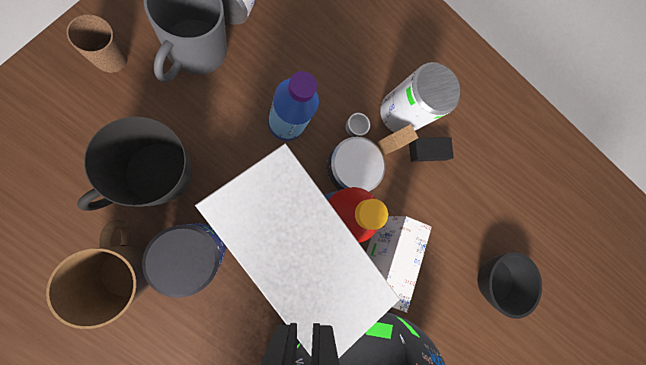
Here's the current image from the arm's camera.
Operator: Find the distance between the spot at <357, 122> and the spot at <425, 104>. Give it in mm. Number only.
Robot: 121
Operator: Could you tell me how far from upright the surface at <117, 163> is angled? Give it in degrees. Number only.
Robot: 7
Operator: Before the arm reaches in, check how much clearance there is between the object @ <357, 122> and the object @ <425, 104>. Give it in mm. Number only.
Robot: 30
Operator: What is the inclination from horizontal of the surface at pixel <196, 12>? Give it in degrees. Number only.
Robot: 90
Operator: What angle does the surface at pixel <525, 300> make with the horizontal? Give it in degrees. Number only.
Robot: 73
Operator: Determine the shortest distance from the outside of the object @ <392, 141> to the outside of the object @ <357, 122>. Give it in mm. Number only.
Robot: 22
